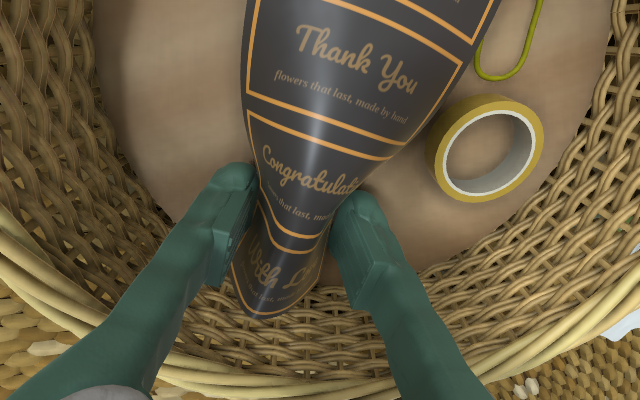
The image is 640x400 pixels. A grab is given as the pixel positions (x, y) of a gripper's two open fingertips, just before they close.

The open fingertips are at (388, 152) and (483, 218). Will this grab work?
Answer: No

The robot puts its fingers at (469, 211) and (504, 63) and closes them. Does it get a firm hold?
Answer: Yes

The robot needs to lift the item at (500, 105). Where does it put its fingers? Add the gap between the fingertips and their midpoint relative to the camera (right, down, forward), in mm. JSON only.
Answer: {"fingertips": [[422, 203], [543, 78]], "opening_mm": 66, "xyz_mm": [66, -22, 140]}

